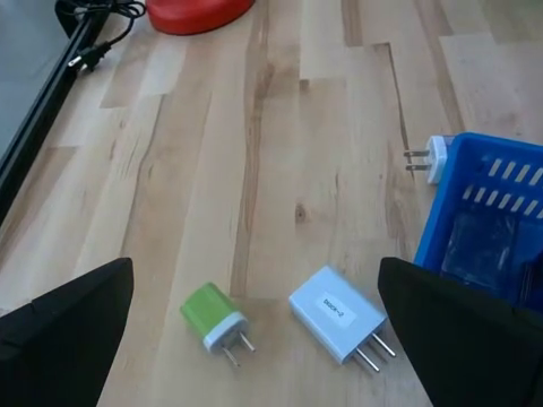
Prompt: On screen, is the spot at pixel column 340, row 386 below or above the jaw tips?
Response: The spot at pixel column 340, row 386 appears below the jaw tips in the photo.

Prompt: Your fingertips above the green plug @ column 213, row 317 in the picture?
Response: Yes.

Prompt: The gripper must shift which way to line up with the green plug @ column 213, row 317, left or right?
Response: Easy: left.

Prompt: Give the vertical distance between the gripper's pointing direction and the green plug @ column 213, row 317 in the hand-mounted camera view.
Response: Offset is 85 millimetres down.

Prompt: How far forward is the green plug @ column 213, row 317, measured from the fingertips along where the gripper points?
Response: Close to 91 millimetres.

